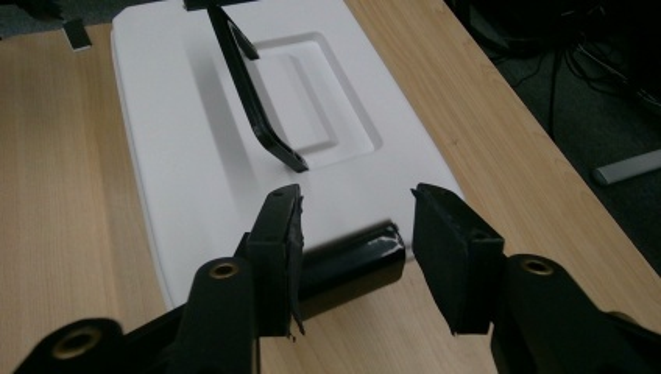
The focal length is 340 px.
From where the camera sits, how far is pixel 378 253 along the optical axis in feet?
0.600

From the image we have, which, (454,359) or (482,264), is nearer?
(482,264)

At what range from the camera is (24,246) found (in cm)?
29.7

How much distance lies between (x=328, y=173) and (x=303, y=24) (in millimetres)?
129

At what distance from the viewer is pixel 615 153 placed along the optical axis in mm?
1253

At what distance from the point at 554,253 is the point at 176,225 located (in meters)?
0.362

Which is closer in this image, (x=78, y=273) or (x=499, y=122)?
(x=78, y=273)

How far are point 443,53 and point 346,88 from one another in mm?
298

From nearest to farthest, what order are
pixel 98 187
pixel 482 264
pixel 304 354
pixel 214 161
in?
pixel 482 264 → pixel 214 161 → pixel 304 354 → pixel 98 187

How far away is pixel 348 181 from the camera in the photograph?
0.662ft

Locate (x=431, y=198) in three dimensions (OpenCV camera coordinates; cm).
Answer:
(2.7, 0.3, 9.1)

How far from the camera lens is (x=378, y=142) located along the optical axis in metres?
0.217

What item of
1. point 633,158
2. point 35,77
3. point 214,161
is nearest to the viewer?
point 214,161

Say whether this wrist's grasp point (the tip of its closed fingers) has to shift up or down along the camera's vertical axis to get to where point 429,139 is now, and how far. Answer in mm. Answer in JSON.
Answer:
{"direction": "up", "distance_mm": 37}

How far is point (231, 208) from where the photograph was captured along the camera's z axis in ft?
0.609

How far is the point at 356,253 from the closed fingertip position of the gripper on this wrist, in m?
0.075

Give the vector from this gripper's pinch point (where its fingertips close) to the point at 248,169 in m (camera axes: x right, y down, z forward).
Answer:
(-0.056, -0.017, 0.085)

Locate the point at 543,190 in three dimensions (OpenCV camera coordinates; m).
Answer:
(0.243, 0.005, 0.384)

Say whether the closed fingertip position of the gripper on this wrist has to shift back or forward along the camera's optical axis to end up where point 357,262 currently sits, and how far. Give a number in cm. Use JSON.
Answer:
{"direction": "forward", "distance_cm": 6.8}

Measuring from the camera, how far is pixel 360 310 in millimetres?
303

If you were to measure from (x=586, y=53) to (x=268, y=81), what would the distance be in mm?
1717

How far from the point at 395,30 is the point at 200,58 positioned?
337 mm

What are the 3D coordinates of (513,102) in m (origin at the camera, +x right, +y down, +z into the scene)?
(0.240, -0.111, 0.441)

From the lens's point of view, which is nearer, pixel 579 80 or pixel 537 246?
pixel 537 246

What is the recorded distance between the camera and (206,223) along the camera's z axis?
0.180 m

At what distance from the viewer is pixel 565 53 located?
1.465 metres

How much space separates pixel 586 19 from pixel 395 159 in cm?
162.1
